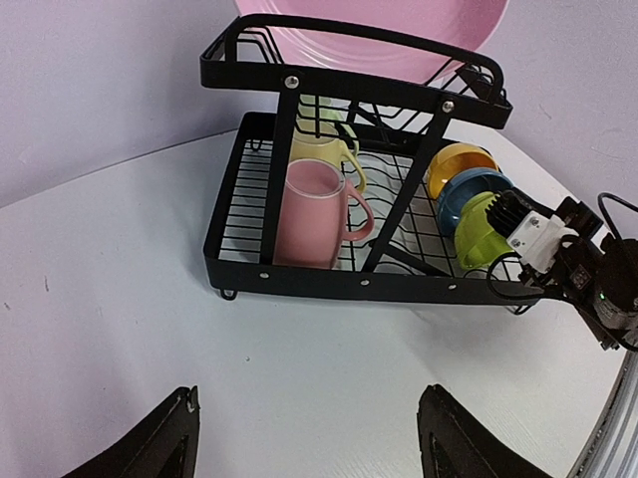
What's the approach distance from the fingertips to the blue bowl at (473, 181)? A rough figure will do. approx. 13 in
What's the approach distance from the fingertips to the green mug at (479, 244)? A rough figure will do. approx. 10 in
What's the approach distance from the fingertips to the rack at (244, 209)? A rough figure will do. approx. 14 in
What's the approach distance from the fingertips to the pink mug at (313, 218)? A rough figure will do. approx. 8 in
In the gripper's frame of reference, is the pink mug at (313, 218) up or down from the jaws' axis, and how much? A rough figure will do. 1 in down
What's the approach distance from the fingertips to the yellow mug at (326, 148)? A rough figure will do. approx. 11 in
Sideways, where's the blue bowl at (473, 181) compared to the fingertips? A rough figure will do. 8 in right
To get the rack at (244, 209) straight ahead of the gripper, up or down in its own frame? down
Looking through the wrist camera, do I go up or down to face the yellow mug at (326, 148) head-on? up
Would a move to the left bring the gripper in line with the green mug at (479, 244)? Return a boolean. false
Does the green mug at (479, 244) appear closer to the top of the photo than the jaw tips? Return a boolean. true
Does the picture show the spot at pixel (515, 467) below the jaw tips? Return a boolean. true
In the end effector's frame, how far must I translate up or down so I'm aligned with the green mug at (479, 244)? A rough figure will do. 3 in down
